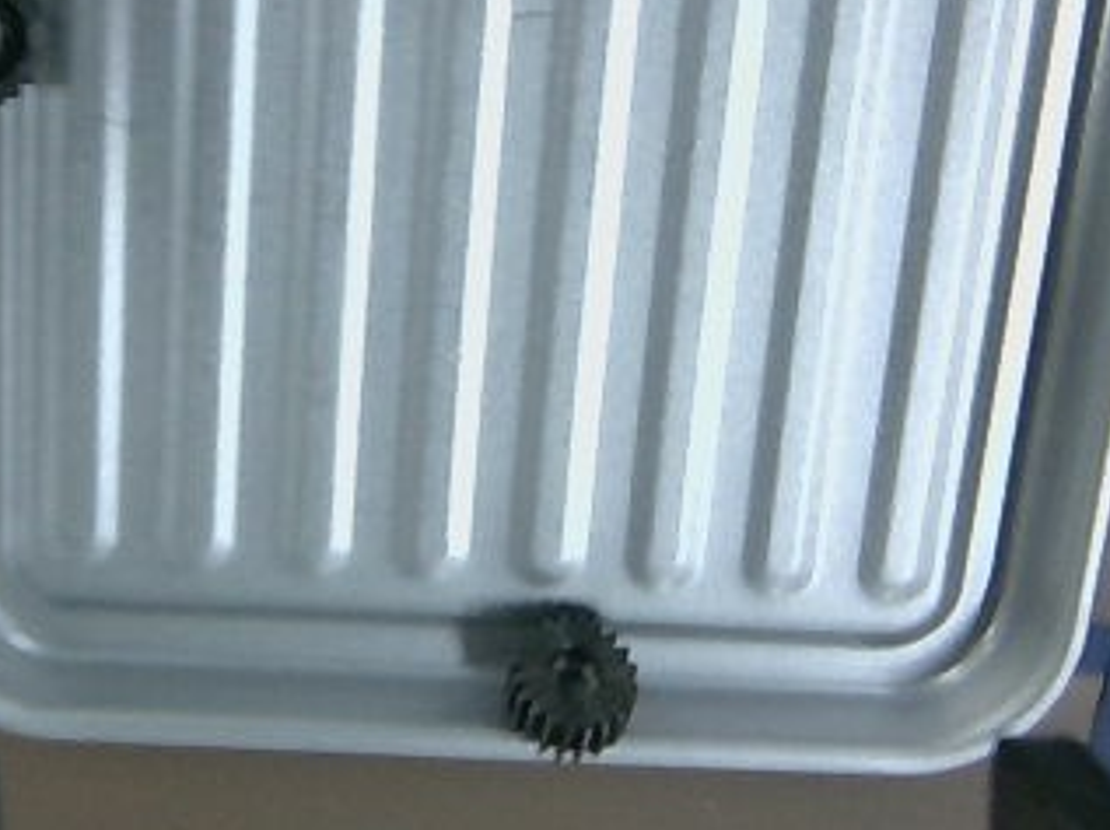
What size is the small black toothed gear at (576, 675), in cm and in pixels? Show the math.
Actual size ≈ 2.3 cm
Edge pixels: (546, 751), (598, 621)
Apparent size = √((598 − 546)² + (751 − 621)²) = 140 px
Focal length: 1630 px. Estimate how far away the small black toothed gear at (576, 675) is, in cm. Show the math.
Distance from the camera = focal length × actual size ÷ apparent size = 1630 × 2.3 ÷ 140 = 26.8 cm
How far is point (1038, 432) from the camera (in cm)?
27.7
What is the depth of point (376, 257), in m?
0.271
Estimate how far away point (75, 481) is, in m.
0.281
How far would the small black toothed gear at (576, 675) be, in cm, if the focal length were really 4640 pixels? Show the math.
Distance from the camera = focal length × actual size ÷ apparent size = 4640 × 2.3 ÷ 140 = 76.2 cm
